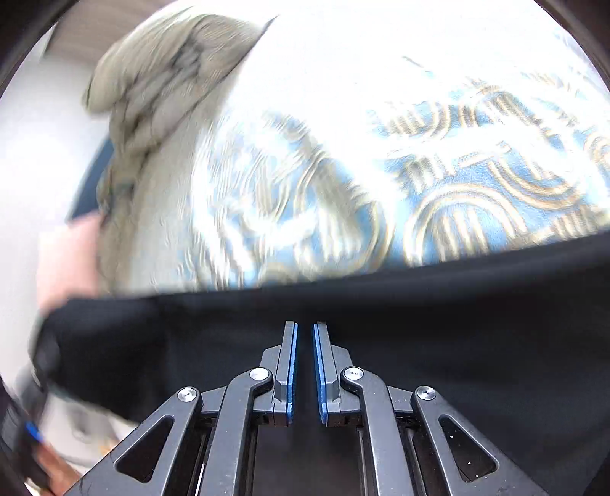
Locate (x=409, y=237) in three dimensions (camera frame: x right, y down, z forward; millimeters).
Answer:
(43, -13, 90)

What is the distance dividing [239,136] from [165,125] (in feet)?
1.711

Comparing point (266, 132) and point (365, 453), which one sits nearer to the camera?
point (365, 453)

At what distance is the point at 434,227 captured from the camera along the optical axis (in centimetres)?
8.6

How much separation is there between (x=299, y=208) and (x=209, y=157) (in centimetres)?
20.8

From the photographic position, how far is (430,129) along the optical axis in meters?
0.092

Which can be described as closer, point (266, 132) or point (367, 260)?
point (367, 260)

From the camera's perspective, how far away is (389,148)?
10.5 cm

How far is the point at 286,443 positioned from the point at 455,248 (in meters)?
0.123

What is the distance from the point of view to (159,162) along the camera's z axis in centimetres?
49.7

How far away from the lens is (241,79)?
295mm

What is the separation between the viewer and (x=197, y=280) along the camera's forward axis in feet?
0.656

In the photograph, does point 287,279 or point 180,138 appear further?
point 180,138

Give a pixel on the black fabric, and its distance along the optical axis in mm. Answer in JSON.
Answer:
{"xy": [419, 305], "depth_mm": 82}

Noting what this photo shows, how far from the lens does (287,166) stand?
155mm

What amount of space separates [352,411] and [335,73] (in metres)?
0.226

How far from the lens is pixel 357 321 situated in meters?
0.097

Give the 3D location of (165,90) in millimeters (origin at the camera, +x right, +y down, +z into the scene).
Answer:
(-392, -492, 419)
